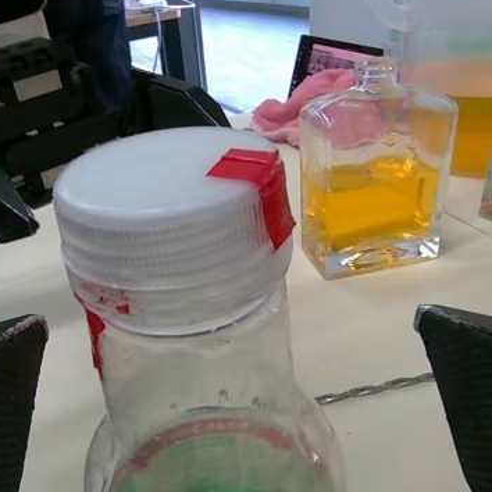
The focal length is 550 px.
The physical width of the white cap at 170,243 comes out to 1.4 in.
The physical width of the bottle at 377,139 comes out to 3.8 in.
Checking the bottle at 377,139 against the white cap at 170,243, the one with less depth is the white cap.
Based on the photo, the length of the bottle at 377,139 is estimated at 5.6 in.
